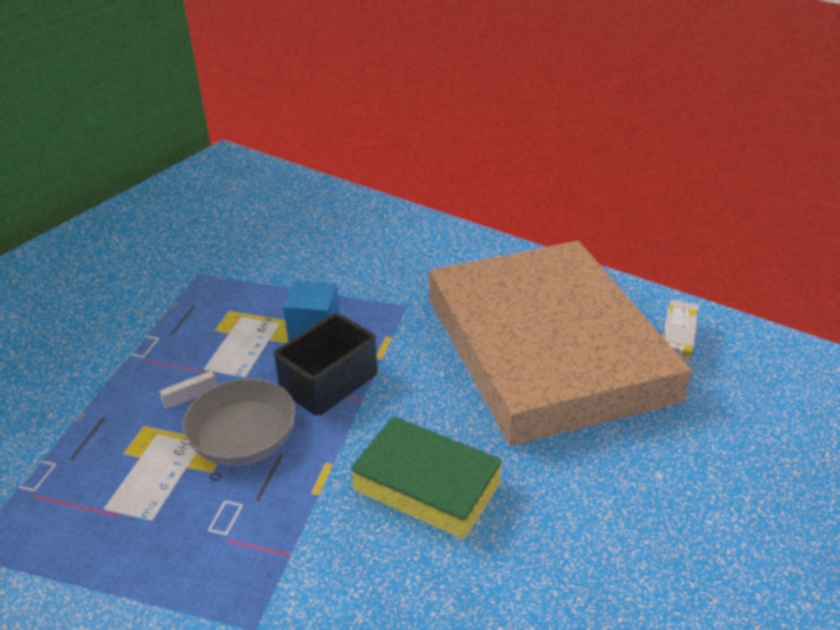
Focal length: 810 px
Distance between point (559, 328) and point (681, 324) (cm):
13.4 centimeters
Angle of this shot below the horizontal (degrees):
38 deg
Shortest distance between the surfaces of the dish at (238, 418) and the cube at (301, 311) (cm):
8.5 centimeters
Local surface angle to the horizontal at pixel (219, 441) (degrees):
0 deg
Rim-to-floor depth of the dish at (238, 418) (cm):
2.1 centimeters
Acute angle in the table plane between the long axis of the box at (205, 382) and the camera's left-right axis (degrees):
32 deg
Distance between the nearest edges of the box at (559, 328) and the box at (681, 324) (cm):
0.5 centimeters
